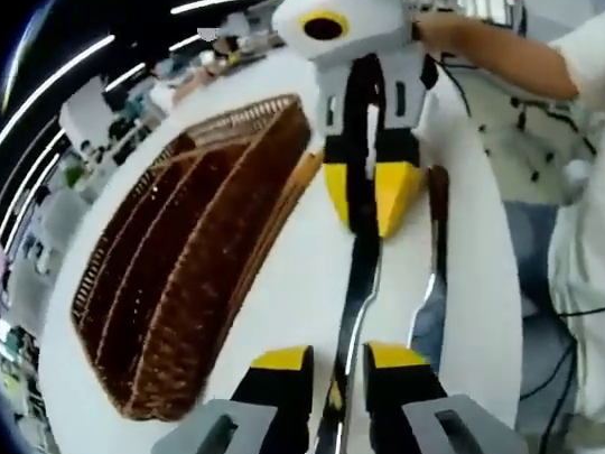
- range offset the surface at (204, 91) behind the surface at (515, 286) (cm): 95.4
- range to the white table at pixel (282, 305) (cm): 15.3
- can see the brown wicker tray: Y
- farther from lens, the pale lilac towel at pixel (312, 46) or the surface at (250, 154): not found
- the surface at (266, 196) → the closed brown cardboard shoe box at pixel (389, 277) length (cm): no closed brown cardboard shoe box in this image
- the surface at (341, 195) depth (cm): 15.4
